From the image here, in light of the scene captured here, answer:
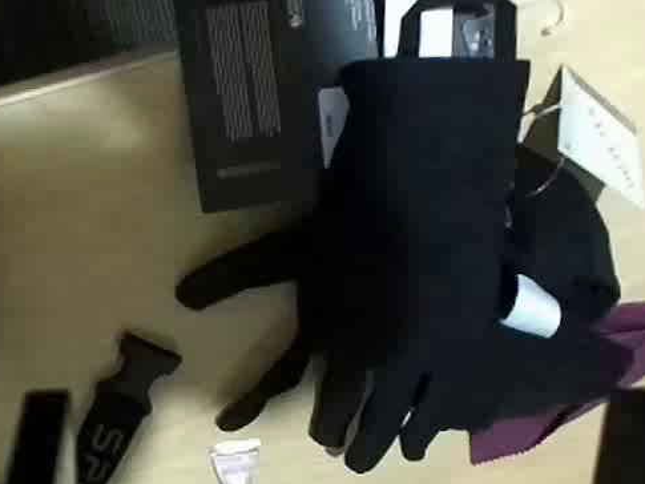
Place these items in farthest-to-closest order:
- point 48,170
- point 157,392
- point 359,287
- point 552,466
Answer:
1. point 552,466
2. point 157,392
3. point 359,287
4. point 48,170

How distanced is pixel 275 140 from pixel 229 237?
0.060m

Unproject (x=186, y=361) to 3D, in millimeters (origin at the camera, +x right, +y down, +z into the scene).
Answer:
(-74, 64, 521)

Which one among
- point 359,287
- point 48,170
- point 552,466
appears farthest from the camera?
point 552,466

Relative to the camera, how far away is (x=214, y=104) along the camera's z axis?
463mm

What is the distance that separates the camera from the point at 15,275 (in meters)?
0.470

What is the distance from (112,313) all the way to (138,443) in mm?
84

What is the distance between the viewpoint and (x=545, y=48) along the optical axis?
1.716ft

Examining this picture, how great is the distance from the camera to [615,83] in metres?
0.544

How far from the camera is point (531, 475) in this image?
2.077 ft

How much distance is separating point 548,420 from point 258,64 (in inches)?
11.58

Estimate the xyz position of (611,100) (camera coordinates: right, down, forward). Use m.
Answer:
(0.146, -0.072, 0.547)

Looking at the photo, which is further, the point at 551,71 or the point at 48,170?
the point at 551,71

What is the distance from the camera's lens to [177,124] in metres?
0.470

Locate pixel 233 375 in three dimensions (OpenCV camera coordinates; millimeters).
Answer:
(-49, 74, 535)

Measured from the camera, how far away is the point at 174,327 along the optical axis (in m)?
0.511

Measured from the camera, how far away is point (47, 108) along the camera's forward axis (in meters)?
0.447

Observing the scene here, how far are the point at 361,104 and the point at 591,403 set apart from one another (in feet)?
0.834

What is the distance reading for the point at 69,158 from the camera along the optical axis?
0.458 meters

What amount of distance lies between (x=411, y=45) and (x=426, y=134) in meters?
0.043

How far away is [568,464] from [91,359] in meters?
0.317

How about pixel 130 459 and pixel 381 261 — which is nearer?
pixel 381 261

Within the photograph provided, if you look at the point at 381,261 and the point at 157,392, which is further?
the point at 157,392
